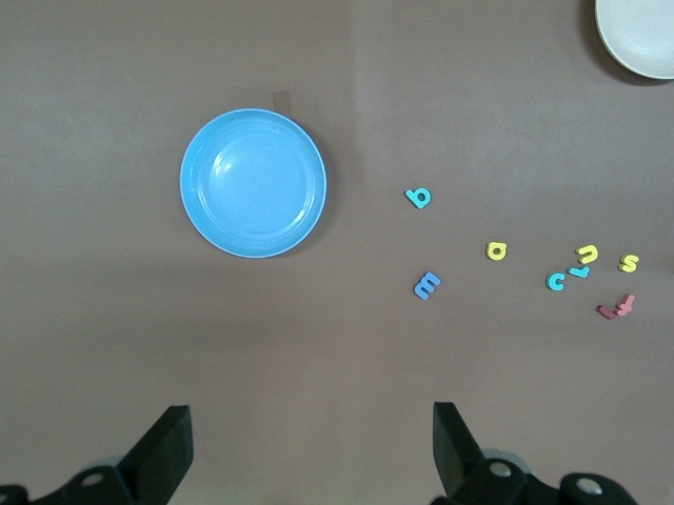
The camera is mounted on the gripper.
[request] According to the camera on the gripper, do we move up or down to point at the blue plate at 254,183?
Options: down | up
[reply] up
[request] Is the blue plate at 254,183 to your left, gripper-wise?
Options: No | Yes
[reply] Yes
